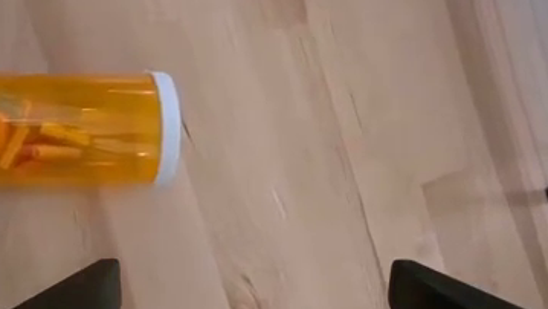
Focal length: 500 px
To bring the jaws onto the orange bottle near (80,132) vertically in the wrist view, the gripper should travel 1.4 centimeters up.
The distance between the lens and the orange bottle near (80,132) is 17.7 centimeters.
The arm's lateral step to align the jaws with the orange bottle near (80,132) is 5.9 centimeters to the left.
